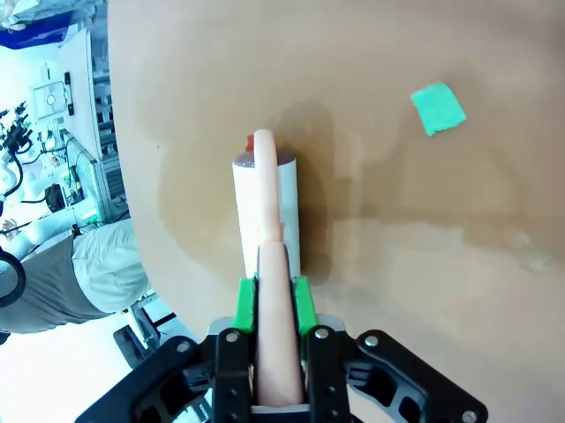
Input: Which sits in front relative to the camera, pixel (76, 81) or pixel (531, 55)?
A: pixel (531, 55)
B: pixel (76, 81)
Output: A
Input: the camera and pixel (293, 347) less than 8 in apart?
A: No
B: Yes
Output: B
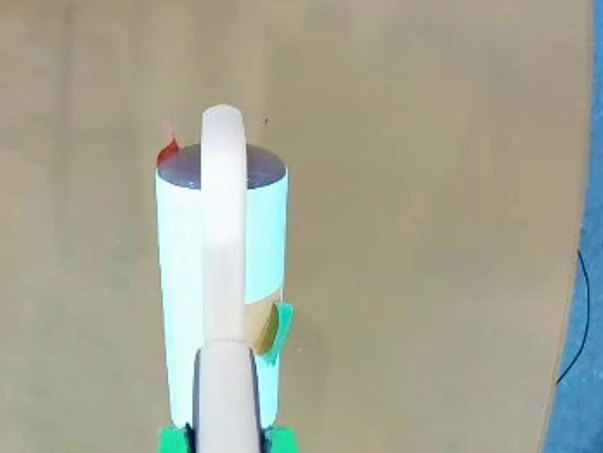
Input: Which sits in front relative to the camera, pixel (241, 419) or pixel (84, 288)?
A: pixel (241, 419)
B: pixel (84, 288)
Output: A
Input: the camera and pixel (442, 242) less than 20 in apart?
A: No
B: Yes
Output: B
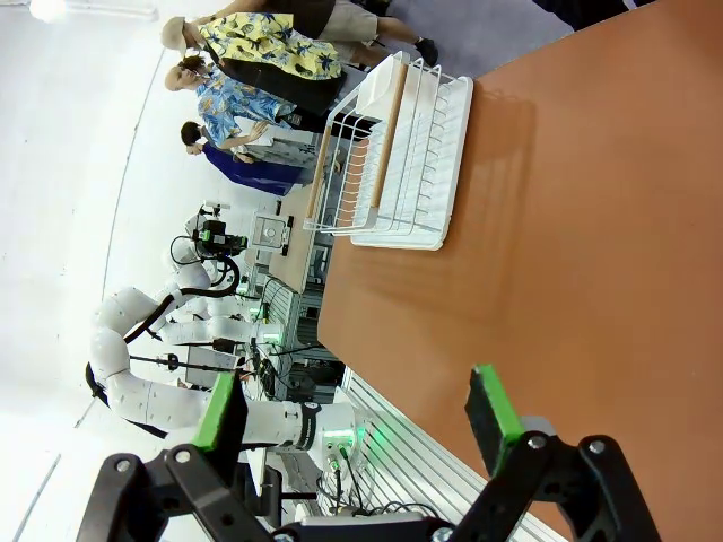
Input: Which sits in front relative to the camera, pixel (217, 107) or pixel (601, 183)?
A: pixel (217, 107)
B: pixel (601, 183)
Output: B
Input: the camera and pixel (694, 193) less than 7 in apart?
A: No
B: Yes
Output: A
